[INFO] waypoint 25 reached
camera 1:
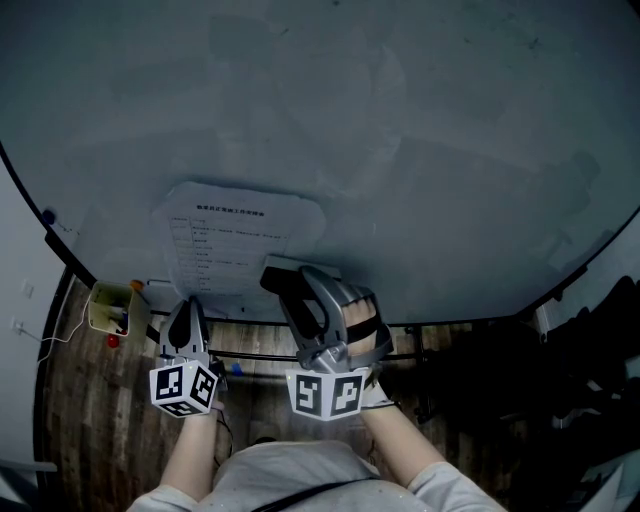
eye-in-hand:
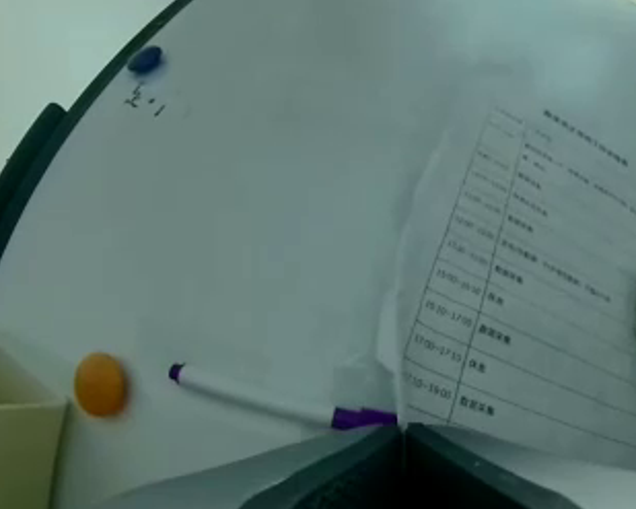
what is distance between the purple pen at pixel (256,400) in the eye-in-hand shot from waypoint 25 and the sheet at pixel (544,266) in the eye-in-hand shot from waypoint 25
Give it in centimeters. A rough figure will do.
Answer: 16 centimetres
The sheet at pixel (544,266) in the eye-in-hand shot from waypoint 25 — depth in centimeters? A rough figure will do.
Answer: 14 centimetres
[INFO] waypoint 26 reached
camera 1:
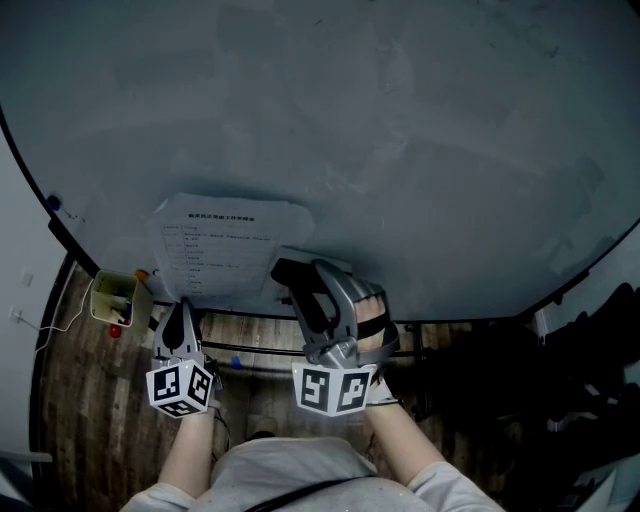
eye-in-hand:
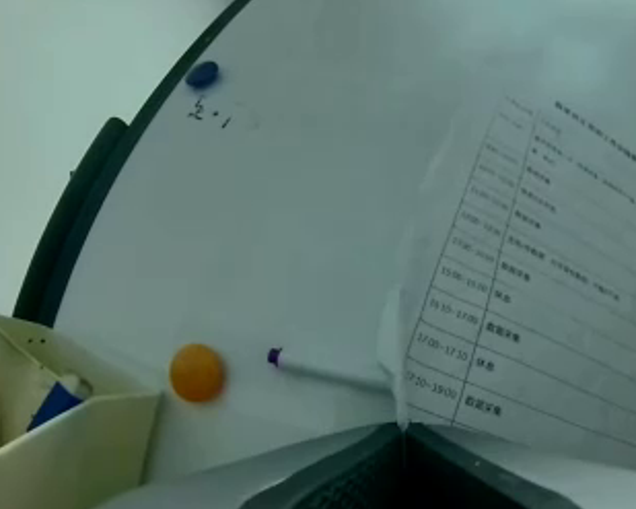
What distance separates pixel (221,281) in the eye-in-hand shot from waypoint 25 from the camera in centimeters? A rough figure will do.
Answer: 15 centimetres
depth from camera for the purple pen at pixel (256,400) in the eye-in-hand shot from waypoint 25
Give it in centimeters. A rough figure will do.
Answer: 13 centimetres
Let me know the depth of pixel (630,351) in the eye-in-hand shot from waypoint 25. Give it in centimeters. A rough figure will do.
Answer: 11 centimetres
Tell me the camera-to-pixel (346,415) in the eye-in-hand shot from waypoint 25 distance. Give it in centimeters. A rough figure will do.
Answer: 12 centimetres
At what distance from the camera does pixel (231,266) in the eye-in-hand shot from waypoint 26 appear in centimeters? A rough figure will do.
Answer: 18 centimetres
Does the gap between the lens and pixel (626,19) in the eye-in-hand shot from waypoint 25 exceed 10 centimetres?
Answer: yep
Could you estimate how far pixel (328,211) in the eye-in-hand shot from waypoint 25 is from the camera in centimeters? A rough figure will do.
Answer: 16 centimetres
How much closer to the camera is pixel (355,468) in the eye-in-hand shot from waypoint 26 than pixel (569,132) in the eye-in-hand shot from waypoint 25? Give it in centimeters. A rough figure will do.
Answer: 10 centimetres
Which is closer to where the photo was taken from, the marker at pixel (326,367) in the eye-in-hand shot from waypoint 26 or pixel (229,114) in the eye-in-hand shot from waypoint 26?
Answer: the marker at pixel (326,367) in the eye-in-hand shot from waypoint 26
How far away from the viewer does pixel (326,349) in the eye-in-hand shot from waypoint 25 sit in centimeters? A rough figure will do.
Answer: 13 centimetres
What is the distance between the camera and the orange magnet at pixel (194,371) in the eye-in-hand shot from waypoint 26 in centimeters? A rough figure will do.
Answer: 16 centimetres
